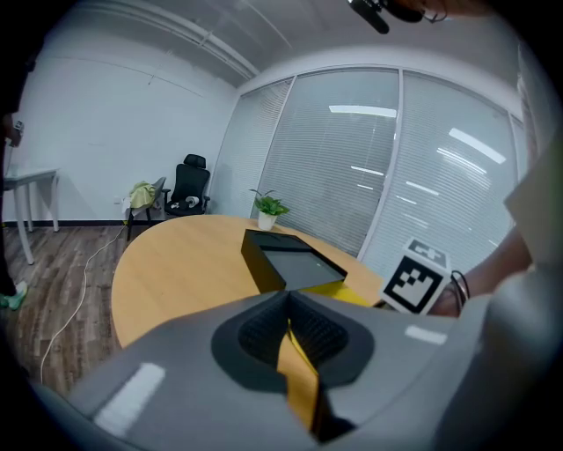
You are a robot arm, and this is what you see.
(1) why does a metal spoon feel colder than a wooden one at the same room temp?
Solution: Metal conducts heat away from your hand faster than wood does.
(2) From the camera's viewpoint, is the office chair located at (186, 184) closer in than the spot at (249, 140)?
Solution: no
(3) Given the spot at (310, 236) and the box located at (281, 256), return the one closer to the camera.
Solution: Closer: the box located at (281, 256)
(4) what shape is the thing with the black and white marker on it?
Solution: A cube
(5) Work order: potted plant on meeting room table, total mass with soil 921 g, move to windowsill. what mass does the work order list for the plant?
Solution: The work order lists it at 921 g.
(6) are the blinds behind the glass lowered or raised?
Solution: Lowered
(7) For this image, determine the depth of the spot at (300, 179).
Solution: Approximately 41.4 inches.
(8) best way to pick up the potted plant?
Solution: Grip the pot, keep it upright
